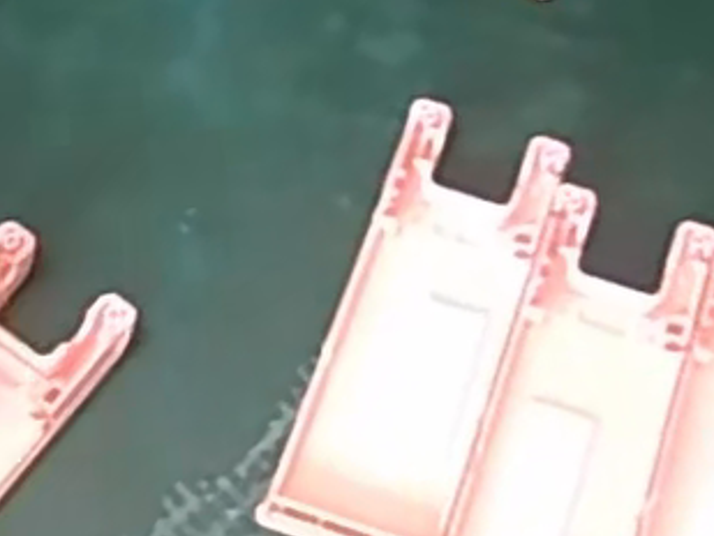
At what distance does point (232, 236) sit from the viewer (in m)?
0.342

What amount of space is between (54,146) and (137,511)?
3.63 inches

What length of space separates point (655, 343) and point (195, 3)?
14.4 cm

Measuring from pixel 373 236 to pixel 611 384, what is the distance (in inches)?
2.53

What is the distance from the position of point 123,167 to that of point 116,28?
3.9 cm

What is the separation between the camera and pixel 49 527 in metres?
0.317

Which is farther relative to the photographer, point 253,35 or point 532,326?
point 253,35

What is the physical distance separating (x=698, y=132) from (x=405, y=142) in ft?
0.241

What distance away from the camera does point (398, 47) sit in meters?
0.356

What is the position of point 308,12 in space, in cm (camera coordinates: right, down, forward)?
(-1.2, -6.5, 36.0)

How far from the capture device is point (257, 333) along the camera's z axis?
0.333 meters

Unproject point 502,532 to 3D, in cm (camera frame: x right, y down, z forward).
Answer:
(3.1, 5.6, 30.9)

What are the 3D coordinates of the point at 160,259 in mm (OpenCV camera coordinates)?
(-46, -2, 339)

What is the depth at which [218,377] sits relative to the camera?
329 mm

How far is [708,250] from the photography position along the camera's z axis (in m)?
0.324

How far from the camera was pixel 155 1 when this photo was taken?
1.191 ft

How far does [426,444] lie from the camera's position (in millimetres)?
315

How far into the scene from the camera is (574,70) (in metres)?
0.351
